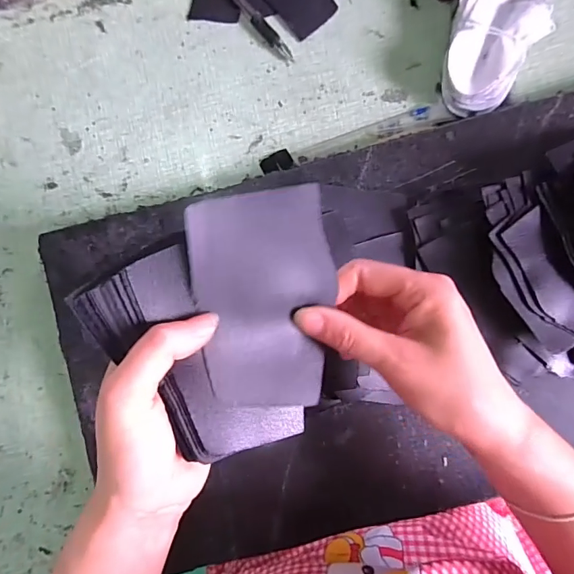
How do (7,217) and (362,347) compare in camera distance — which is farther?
(7,217)

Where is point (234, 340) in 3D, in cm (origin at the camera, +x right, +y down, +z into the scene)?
(-2.8, 2.8, 22.6)

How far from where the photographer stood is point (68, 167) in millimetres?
388

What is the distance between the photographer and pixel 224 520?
34.2 centimetres

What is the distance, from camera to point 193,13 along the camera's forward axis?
15.73 inches

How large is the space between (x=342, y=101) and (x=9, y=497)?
461mm

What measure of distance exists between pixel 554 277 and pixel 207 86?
0.325 meters

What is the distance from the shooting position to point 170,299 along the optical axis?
21.0 centimetres

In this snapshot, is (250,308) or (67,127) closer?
(250,308)

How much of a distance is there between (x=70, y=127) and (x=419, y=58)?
0.322 metres

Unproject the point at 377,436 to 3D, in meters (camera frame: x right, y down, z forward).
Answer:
(0.071, 0.120, 0.347)

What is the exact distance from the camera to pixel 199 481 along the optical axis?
8.94 inches

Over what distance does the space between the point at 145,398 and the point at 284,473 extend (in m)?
0.193

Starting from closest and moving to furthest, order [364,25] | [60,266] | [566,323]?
[566,323] < [60,266] < [364,25]

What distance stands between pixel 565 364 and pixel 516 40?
25.8 centimetres

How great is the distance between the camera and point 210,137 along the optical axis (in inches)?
15.34

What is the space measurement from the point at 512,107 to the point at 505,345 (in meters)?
0.199

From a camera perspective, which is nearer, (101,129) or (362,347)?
(362,347)

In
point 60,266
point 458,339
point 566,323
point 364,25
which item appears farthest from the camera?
point 364,25

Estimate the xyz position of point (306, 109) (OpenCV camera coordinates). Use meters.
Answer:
(0.017, -0.160, 0.391)

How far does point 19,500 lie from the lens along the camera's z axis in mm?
368

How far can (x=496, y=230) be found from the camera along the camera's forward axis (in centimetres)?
31.4

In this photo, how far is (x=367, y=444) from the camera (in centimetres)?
34.9
